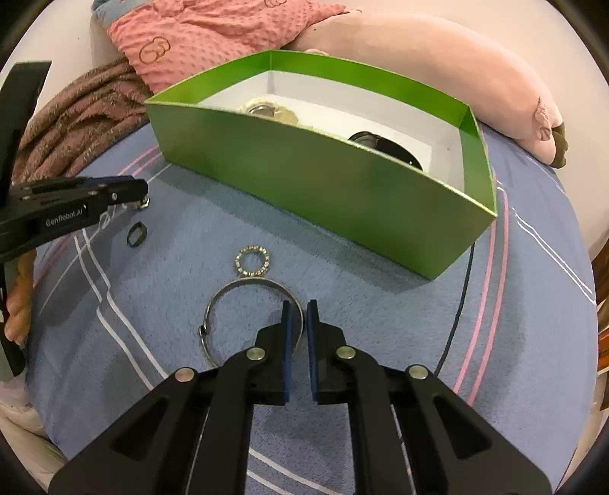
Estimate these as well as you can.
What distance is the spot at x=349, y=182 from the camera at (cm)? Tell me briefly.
The camera depth at the spot at x=349, y=182 is 12.2 centimetres.
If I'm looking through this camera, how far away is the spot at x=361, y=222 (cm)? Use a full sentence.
The distance from the camera to the spot at x=361, y=222 is 14.1 centimetres.
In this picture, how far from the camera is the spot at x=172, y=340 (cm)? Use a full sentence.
In camera coordinates, the spot at x=172, y=340 has a depth of 11.8 centimetres.
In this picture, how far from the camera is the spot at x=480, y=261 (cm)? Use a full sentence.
Along the camera's viewing axis, the spot at x=480, y=261 is 15.6 centimetres out.
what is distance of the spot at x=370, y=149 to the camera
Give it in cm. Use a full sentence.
The distance between the camera and the spot at x=370, y=149 comes out to 10.1 centimetres.
